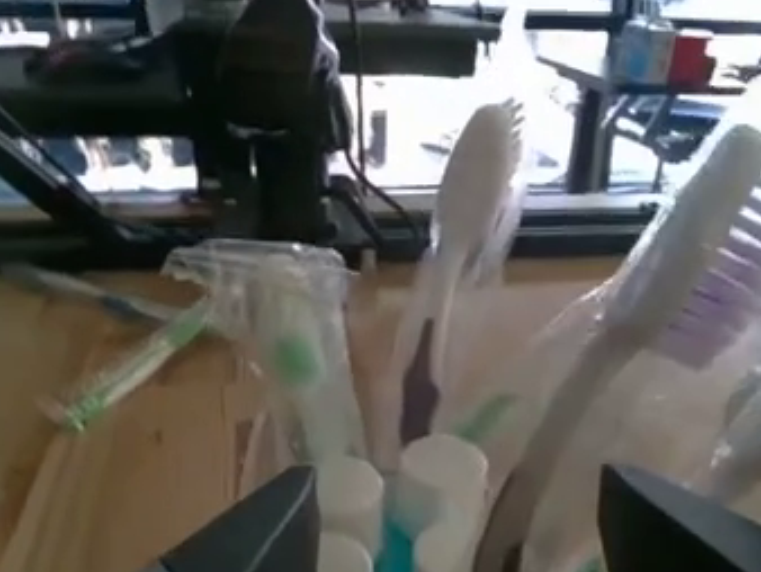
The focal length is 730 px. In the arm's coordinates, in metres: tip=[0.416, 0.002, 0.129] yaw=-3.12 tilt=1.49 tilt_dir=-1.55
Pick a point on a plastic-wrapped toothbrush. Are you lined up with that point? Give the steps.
Plastic-wrapped toothbrush: pixel (133, 368)
Where the gripper would land, going straight down: below the image
Error right in the image ≈ -0.159 m
Error up in the image ≈ 0.275 m
Image right, in the arm's axes = (cos(yaw), sin(yaw)) = (cos(-3.12), sin(-3.12)) = (-1.000, -0.022)
Image up, in the arm's axes = (-sin(yaw), cos(yaw)) = (0.022, -1.000)
Move = error right * image right + error up * image up = -0.159 * (-1.000, -0.022) + 0.275 * (0.022, -1.000) = (0.165, -0.272) m
New position = tip + move = (0.416, 0.002) + (0.165, -0.272) = (0.581, -0.270) m
Distance to move = sqrt(0.165^2 + (-0.272)^2) = 0.318 m
Lined up (within 0.02 m)? 0.318 >= 0.02, so no
